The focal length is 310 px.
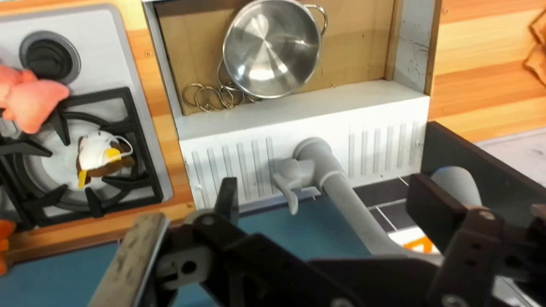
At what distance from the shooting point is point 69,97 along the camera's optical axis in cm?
30.0

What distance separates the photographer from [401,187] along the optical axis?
0.44 metres

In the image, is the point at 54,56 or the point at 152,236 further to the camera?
the point at 54,56

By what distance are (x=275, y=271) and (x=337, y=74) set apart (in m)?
0.42

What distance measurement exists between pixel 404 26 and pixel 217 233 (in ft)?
1.39

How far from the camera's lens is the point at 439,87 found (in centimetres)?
40.1

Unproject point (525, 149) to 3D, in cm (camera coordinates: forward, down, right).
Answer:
(42.5, -0.6, 34.3)

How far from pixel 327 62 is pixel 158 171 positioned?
0.28 meters

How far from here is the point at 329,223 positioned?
0.34 meters

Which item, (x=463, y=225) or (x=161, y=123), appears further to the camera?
(x=161, y=123)

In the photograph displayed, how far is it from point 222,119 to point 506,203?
0.33 meters

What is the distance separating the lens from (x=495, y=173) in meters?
0.33

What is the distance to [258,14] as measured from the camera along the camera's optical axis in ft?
1.23

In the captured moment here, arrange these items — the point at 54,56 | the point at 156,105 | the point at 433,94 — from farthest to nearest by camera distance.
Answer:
the point at 433,94, the point at 156,105, the point at 54,56

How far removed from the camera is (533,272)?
99 millimetres

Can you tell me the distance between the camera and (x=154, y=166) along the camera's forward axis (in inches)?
13.95

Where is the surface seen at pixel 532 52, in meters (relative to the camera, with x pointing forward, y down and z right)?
(0.402, -0.130, 0.334)

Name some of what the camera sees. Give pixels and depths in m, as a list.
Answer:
- silver pot [272, 49]: 0.403 m
